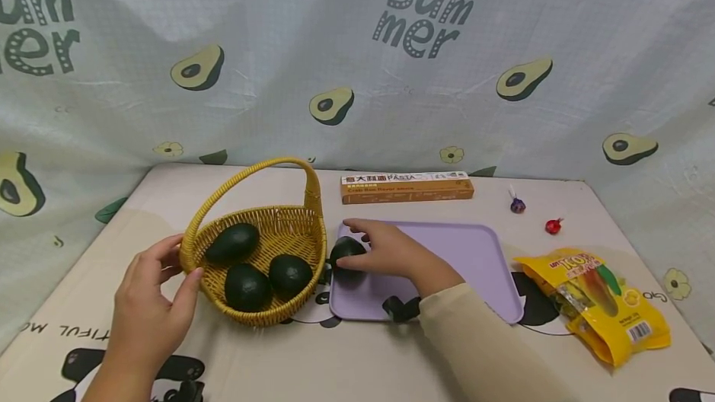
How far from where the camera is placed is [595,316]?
531 millimetres

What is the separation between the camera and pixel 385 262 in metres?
0.497

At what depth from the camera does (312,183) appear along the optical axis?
1.892 feet

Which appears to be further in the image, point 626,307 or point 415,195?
point 415,195

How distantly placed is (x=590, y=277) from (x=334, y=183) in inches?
20.42

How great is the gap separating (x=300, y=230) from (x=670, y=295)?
0.632 meters

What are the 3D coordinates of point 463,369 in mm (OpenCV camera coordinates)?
(121, 211, 427)

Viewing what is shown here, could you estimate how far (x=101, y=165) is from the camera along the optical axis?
63.0 centimetres

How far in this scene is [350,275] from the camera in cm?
62.3

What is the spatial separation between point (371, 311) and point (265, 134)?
1.491ft

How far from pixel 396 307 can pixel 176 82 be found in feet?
1.778

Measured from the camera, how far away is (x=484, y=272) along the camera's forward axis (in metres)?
0.626

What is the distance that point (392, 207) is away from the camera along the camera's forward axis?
0.729 meters

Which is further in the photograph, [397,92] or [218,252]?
[397,92]

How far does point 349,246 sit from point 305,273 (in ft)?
0.283

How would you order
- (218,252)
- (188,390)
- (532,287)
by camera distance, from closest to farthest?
(188,390)
(218,252)
(532,287)

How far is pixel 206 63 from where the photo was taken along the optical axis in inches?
23.83

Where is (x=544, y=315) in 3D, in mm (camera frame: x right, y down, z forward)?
(334, 227, 661)

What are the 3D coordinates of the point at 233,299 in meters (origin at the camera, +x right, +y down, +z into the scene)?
(-0.172, 0.151, 0.522)

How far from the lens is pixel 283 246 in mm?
655

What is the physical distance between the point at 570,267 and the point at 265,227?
51.5 cm

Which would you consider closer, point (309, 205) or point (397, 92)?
point (309, 205)

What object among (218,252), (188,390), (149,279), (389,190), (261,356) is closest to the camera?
(149,279)
